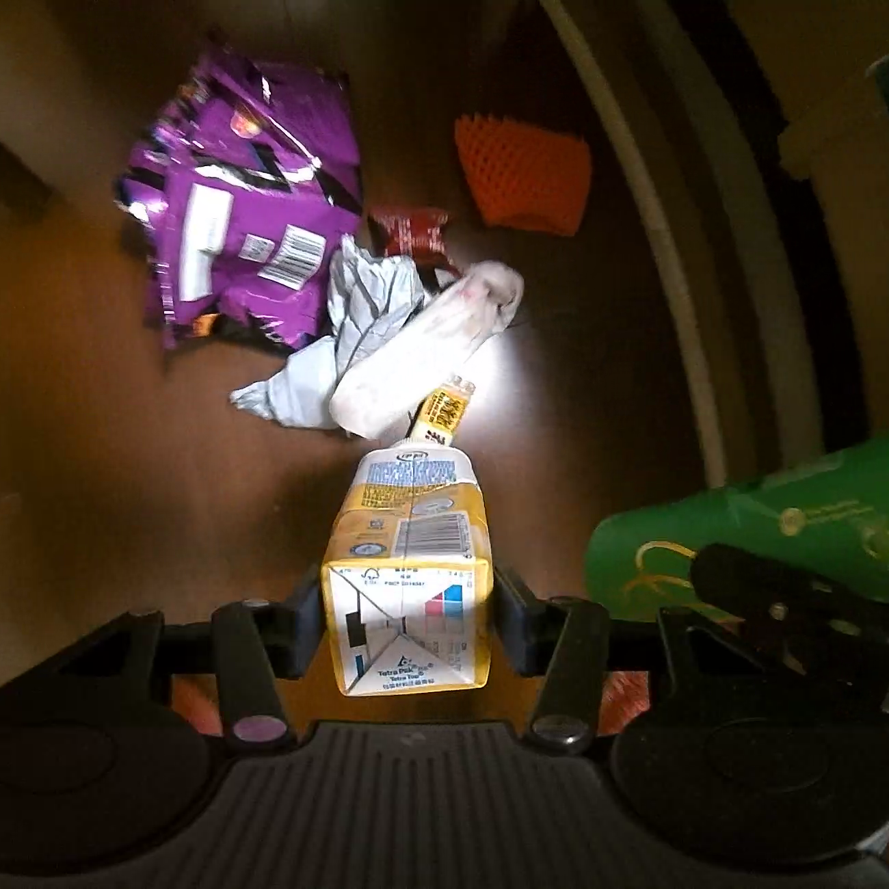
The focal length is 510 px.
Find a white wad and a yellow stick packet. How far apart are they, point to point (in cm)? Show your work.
White wad: at (429, 342), depth: about 27.9 cm
Yellow stick packet: at (443, 414), depth: about 29.8 cm
Gap across the image: about 3.9 cm
Depth gap = 29.8 - 27.9 = 1.9 cm
Straight-line distance = sqrt(gap across the image^2 + depth gap^2) = sqrt(3.9^2 + 1.9^2) = 4.3 cm
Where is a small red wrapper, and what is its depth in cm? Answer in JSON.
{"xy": [409, 230], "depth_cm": 28.2}
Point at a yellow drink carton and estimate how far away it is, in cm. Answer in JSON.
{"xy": [409, 548], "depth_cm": 12.4}
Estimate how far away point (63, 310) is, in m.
0.284
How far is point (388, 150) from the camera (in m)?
0.289
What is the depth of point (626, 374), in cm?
34.0
